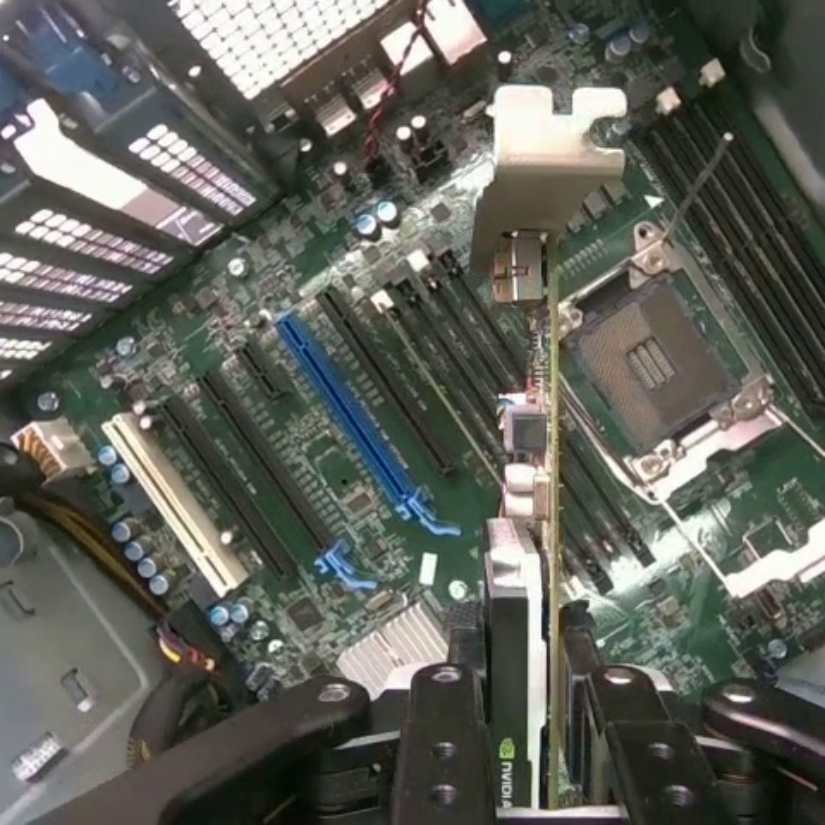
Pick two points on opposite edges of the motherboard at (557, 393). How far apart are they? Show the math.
Real span: about 30.8 cm
Edge pixels: (203, 611), (823, 231)
Apparent span = sqrt((823 - 203)^2 + (611 - 231)^2) = 727 px
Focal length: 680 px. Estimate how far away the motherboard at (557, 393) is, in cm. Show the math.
Distance from the camera = focal length * real span / apparent span = 680 * 30.8 / 727 = 28.8 cm
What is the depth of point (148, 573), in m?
0.28
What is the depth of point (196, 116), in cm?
19.7
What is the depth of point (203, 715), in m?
0.26
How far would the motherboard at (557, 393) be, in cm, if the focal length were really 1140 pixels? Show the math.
Distance from the camera = focal length * real span / apparent span = 1140 * 30.8 / 727 = 48.3 cm
